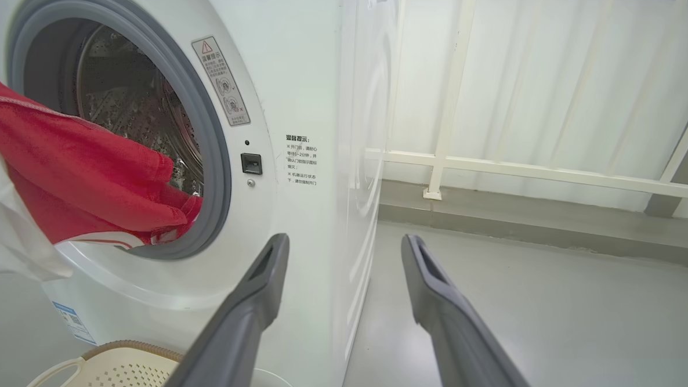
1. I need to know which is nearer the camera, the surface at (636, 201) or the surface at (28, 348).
The surface at (28, 348).
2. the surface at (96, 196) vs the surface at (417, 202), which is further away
The surface at (417, 202).
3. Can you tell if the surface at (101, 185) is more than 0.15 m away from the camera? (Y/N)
Y.
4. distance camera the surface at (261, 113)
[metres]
0.284 m.
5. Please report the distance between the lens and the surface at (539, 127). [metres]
1.139 m.
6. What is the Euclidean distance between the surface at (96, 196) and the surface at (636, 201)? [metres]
1.740 m.
